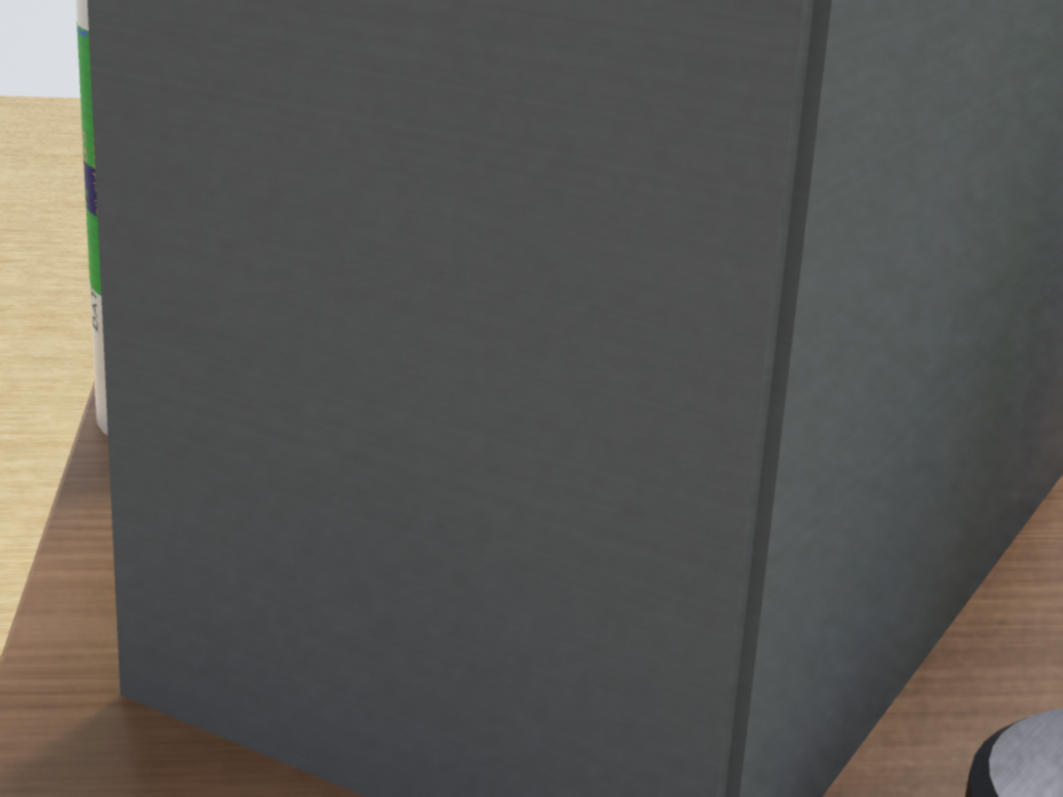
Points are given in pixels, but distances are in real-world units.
> How much is the distance from point (259, 158) to point (1, 102)? Reply in plain English.
4817 mm or so.
> Need depth of point (629, 437) from the camera. Reply in plain English.
The camera is 362 mm from point (629, 437).
> Roughly how far is point (119, 213) from point (639, 700) in the actual scene? Reply in plain English.
Somewhere around 177 mm.
> From the camera, how far is point (639, 700)? Reply in plain English.
Roughly 382 mm from the viewpoint.
> How far away does point (95, 320) sit from the point where this was shot? Reply in plain English.
634 mm from the camera.
> Along the viewing direction, how far away is point (392, 120)? Reply in plain English.
Looks like 369 mm.
> Looking at this photo, is point (1, 102) farther from the camera than point (259, 158)? Answer yes or no.
Yes
> What distance separates point (119, 213) from the camera? Reply in plain English.
Estimated at 420 mm.
